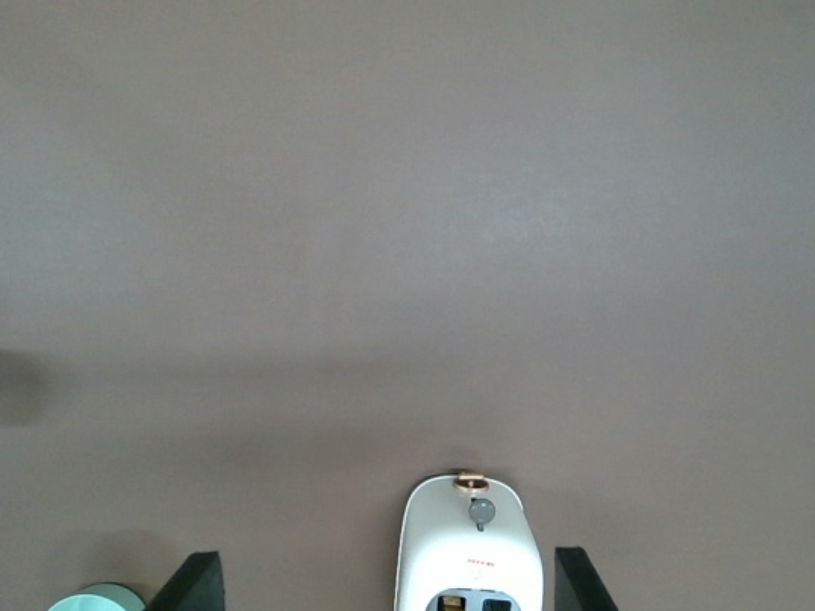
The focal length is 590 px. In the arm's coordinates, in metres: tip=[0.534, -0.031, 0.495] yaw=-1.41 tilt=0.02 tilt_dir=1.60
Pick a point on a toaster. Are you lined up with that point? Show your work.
Toaster: at (470, 590)
Spot straight below the gripper: (424, 350)
Offset right in the picture ≈ 0.042 m
Offset up in the picture ≈ -0.204 m
Picture right, in the arm's axes = (cos(yaw), sin(yaw)) = (cos(-1.41), sin(-1.41)) = (0.160, -0.987)
Picture up, in the arm's axes = (-sin(yaw), cos(yaw)) = (0.987, 0.160)
Move = offset right * picture right + offset up * picture up = 0.042 * (0.160, -0.987) + (-0.204) * (0.987, 0.160) = (-0.195, -0.074) m
Target = tip + move = (0.534, -0.031) + (-0.195, -0.074) = (0.339, -0.105) m
Distance to move = sqrt((-0.195)^2 + (-0.074)^2) = 0.209 m
Lined up (within 0.02 m)? 0.209 >= 0.02, so no
